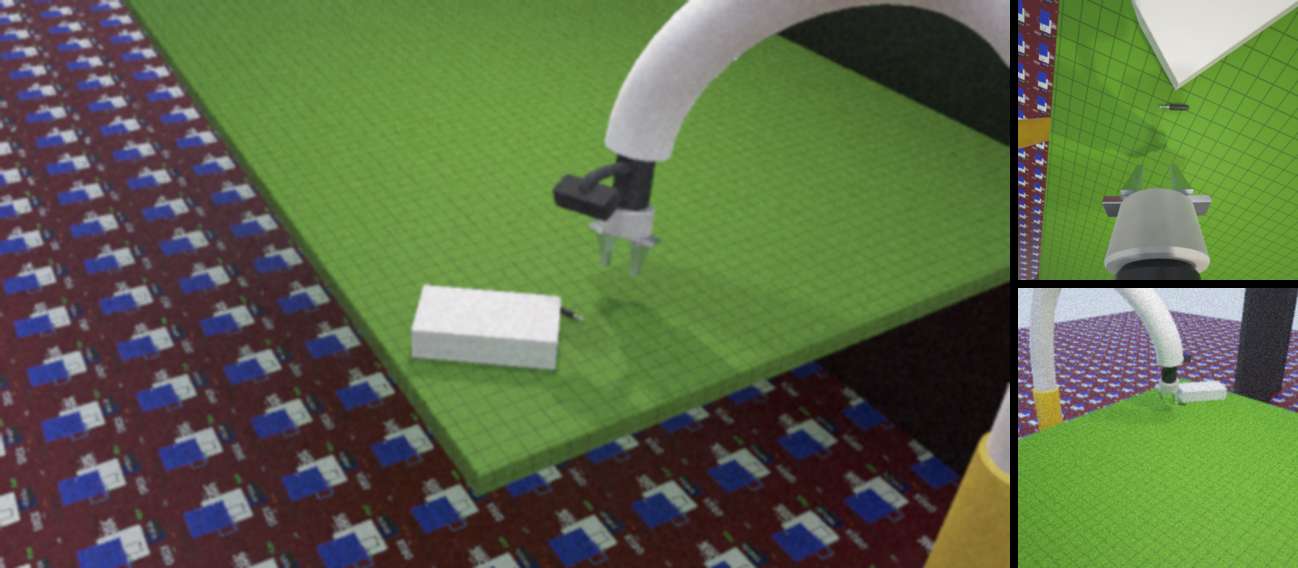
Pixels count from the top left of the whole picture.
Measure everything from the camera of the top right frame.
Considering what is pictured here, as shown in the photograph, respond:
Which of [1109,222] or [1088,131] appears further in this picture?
[1109,222]

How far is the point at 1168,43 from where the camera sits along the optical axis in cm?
9.1

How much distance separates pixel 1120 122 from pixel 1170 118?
74 millimetres

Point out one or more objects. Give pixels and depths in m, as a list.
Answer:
- plug [1176, 107]: 0.136 m

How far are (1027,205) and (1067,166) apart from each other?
1.764 m

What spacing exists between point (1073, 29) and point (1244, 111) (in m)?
0.240

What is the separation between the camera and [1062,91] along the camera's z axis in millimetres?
150

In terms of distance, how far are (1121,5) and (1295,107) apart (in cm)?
24.2

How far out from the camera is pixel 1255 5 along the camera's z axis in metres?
0.080

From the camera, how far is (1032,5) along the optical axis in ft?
2.074

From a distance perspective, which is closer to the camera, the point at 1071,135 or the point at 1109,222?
the point at 1071,135

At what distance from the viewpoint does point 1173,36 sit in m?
0.089

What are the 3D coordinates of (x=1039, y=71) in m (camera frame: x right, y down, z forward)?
(-0.848, -0.491, 0.738)

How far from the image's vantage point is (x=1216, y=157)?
0.520 feet

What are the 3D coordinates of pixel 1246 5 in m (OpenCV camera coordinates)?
(0.068, -0.104, 0.080)

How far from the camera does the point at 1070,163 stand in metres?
0.185

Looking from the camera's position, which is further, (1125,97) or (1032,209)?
(1032,209)

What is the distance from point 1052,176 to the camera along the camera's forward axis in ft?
0.647
